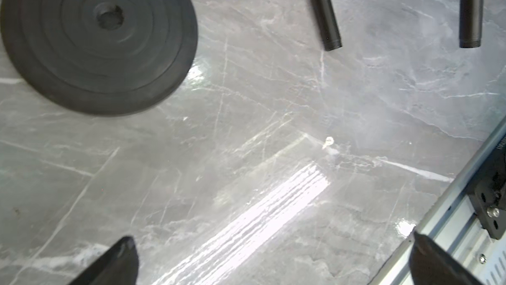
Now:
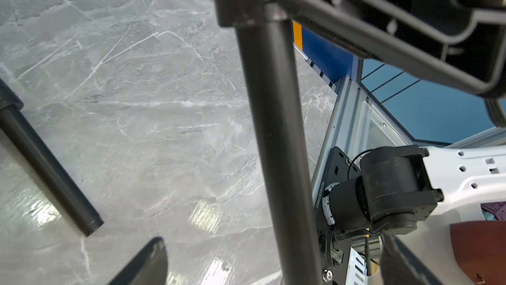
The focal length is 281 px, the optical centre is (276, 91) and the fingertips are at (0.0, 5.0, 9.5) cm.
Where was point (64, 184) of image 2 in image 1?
[326, 1]
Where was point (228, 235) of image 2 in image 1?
[417, 119]
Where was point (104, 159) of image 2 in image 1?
out of view
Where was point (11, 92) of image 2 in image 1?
out of view
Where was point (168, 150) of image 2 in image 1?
[389, 19]
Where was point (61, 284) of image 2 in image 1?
[306, 75]
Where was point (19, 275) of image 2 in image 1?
[285, 52]
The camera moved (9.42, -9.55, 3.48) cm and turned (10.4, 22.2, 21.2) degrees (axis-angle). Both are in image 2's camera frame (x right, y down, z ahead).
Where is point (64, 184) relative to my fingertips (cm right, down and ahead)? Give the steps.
In image 1: (326, 1)
Lens distortion: small
With the camera's turn undone = (326, 1) rotated by (-10.4, -22.2, -21.2) degrees = (192, 61)
Disparity in x = 192 − 64 = 128 px
Pixels from centre = 192 − 276 = -84 px
Depth = (focal length × move right − pixels from centre × move ahead) ÷ disparity = (281 × 9.42 − (-84) × 3.48) ÷ 128 = (2647.02 − (-292.32)) ÷ 128 = 2939.34 ÷ 128 = 23.0 cm
Right of the camera ≈ -17.4 cm
Down from the camera ≈ 7.1 cm
From the fingertips = (right, down, depth) − fingertips = (-17.4, 7.1, 23.0) − (0.0, 5.0, 9.5) = (-17.4, 2.1, 13.5) cm
Would closing now pinch that exact spot? no
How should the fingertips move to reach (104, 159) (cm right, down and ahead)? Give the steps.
In image 1: out of view, so can't triangulate
Depth ≈ 26.8 cm
Right of the camera ≈ -16.4 cm
Down from the camera ≈ 6.1 cm
From the fingertips = (right, down, depth) − fingertips = (-16.4, 6.1, 26.8) − (0.0, 5.0, 9.5) = (-16.4, 1.1, 17.3) cm
Would closing now pinch that exact spot? no
